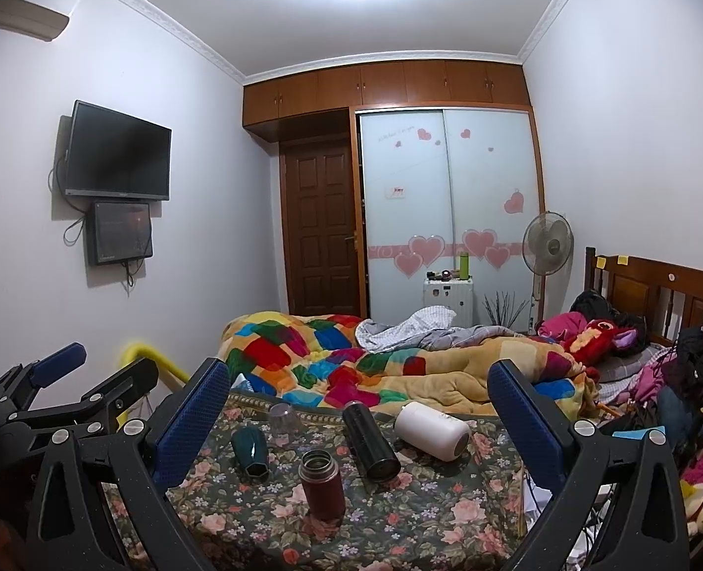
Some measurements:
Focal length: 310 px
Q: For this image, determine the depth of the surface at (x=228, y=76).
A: 197.2 cm
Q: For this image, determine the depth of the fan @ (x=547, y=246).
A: 161.7 cm
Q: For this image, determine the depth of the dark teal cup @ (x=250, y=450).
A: 47.4 cm
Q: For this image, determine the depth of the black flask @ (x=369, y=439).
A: 49.0 cm
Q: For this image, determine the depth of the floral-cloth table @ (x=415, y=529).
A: 33.5 cm
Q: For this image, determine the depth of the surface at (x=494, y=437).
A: 55.1 cm
